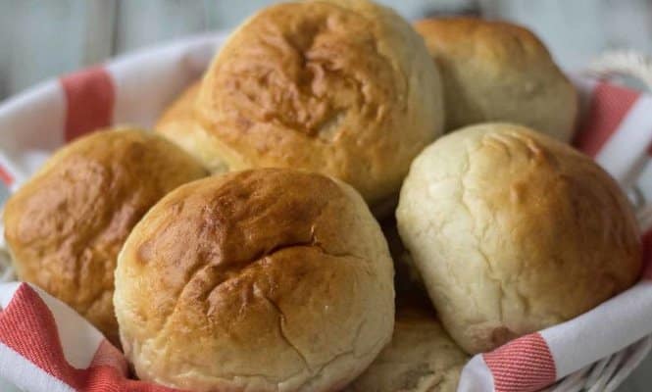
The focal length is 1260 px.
Q: what is distance of the bread roll seen at 514,233 to the camera
Report lengths in m. Number only.
A: 0.395
Q: Is the bread roll seen at 514,233's width bigger than 0.04 m? Write 1 for yes and 0 for no.
A: 1
